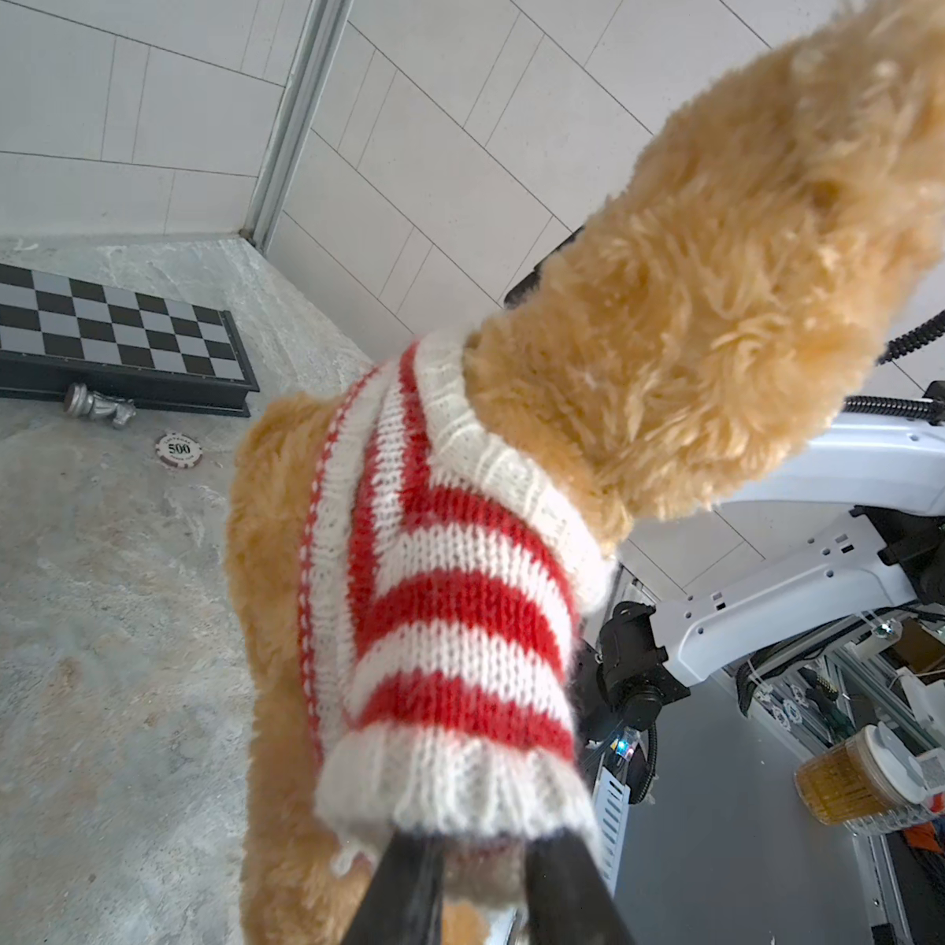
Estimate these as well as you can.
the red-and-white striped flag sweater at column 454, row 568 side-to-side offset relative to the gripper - 4 mm to the left
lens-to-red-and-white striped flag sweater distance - 94 mm
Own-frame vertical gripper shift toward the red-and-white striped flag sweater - up
